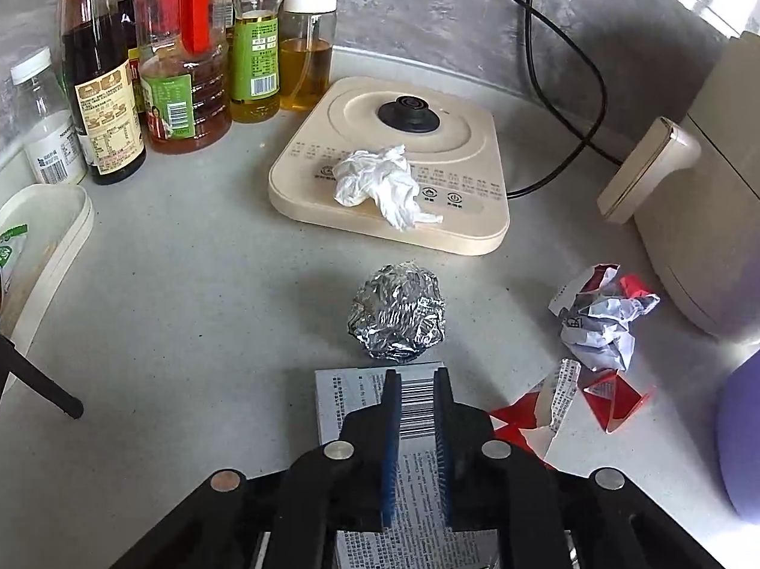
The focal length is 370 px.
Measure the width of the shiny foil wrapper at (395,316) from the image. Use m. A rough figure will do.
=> around 0.05 m
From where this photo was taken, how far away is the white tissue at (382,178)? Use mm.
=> around 210 mm
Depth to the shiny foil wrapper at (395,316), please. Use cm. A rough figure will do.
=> around 16 cm
